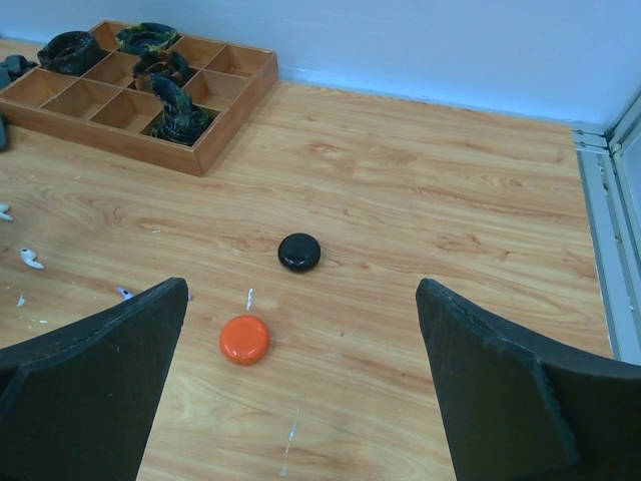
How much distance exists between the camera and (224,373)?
1.248 feet

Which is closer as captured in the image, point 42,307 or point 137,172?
point 42,307

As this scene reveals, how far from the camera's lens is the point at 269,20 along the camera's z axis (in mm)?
633

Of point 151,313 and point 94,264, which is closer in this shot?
point 151,313

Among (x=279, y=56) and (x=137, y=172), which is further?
(x=279, y=56)

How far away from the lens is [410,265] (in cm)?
45.4

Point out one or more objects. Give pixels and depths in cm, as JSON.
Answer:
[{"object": "black case", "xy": [299, 252], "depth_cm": 44.2}, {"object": "orange case", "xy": [245, 339], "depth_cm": 38.1}]

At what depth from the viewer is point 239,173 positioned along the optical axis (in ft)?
1.778

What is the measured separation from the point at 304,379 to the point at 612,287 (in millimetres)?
378

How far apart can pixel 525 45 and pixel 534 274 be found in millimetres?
348

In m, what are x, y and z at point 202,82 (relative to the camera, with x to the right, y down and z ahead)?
(-0.183, -0.248, 0.620)

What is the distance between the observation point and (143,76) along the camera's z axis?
556mm

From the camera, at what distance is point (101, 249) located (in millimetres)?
468

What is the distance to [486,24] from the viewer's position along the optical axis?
0.555 m

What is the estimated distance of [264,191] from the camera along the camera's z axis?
522 mm

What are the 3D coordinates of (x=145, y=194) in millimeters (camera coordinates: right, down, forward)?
(-230, -58, 520)

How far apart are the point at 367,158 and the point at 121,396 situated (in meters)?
0.498

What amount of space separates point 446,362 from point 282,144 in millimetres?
499
